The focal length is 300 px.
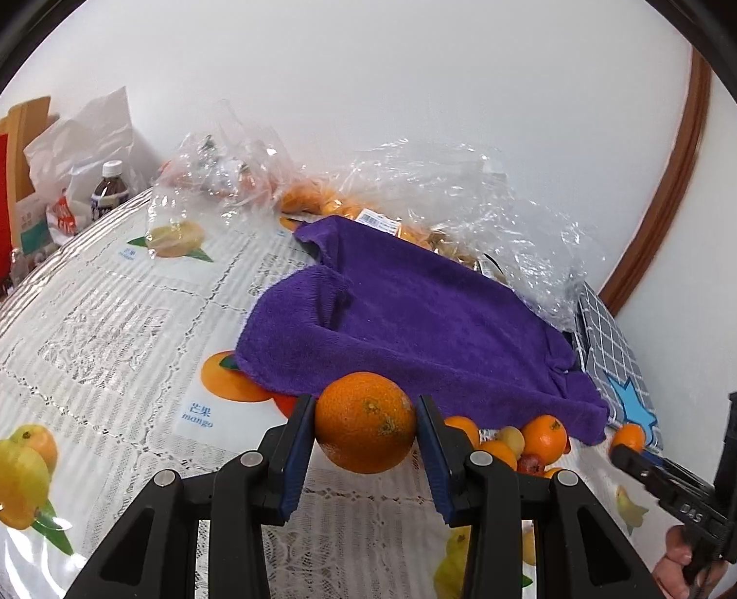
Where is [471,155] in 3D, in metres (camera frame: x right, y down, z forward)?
(0.140, -0.200, 0.362)

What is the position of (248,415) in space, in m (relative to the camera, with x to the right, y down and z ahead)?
(-0.064, 0.060, 0.141)

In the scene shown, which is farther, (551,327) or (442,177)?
(442,177)

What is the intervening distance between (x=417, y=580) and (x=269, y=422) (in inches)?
4.53

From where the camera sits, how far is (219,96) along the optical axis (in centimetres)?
37.0

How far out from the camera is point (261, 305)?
0.171m

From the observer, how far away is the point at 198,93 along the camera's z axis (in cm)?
35.9

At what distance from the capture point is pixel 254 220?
31.3cm

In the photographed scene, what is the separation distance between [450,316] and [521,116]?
1.350 ft

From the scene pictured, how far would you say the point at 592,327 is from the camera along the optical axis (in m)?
0.409

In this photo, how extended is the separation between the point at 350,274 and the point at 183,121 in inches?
16.97

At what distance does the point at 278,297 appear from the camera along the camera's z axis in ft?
0.574

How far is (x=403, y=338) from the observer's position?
251 mm

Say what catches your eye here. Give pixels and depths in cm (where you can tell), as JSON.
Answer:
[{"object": "bottle", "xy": [108, 188]}, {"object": "purple towel", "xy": [419, 324], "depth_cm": 27.7}]

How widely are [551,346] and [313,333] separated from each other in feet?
1.093

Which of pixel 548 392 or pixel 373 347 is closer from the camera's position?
pixel 373 347

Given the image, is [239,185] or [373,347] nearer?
[373,347]

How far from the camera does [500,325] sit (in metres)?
0.361
